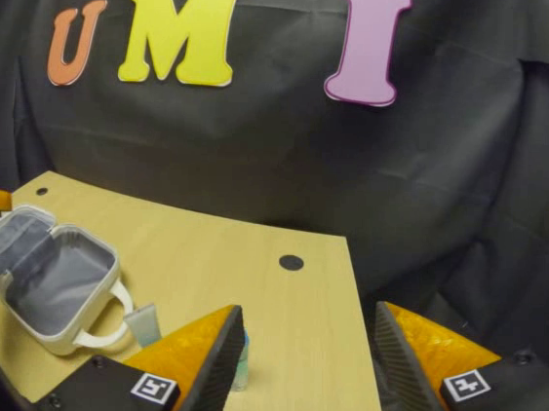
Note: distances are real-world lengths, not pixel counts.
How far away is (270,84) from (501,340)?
0.986 metres

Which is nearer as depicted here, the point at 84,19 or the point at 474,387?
the point at 474,387

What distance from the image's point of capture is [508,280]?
67.2 centimetres

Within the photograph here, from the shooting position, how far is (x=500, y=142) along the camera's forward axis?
25.77 inches

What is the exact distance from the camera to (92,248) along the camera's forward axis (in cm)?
50.5

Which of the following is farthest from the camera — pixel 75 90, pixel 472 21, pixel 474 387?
pixel 75 90

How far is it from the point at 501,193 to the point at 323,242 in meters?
0.508

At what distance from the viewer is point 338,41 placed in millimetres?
591

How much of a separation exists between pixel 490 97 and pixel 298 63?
1.591 ft

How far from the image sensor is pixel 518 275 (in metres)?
0.642

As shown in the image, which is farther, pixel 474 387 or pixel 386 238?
pixel 386 238

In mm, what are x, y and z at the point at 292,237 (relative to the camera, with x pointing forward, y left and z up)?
(783, -43, -87)

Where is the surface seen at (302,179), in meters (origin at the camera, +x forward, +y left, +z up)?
(0.755, -0.067, 0.071)

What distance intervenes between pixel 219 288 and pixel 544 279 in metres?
0.769

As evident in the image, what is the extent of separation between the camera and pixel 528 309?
0.598 meters

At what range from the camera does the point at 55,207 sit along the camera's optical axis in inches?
27.78

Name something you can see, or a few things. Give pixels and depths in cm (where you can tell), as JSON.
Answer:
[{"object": "open suitcase", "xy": [50, 279], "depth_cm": 45.1}, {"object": "small pale tube", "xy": [142, 325]}, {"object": "bottle", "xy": [242, 363]}]

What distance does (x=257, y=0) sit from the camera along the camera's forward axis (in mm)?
569
